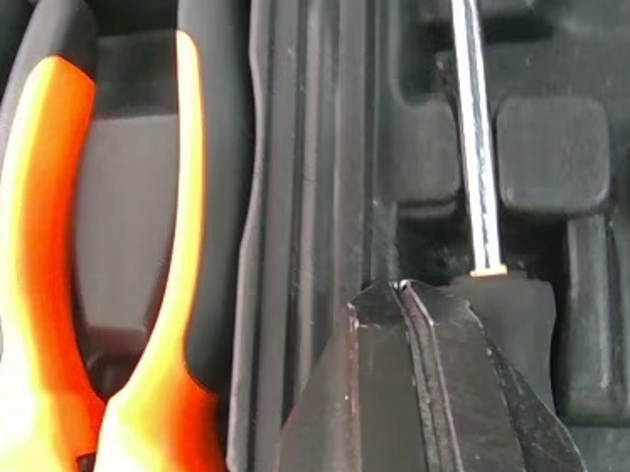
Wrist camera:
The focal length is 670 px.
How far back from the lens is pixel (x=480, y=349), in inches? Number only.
3.0
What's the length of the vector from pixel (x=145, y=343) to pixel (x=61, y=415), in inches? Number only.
0.7
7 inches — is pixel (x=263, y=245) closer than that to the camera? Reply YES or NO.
YES
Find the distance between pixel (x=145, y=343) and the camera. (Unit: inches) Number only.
4.6
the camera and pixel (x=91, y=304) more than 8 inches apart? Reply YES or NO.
NO
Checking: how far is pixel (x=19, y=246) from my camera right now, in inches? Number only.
4.8
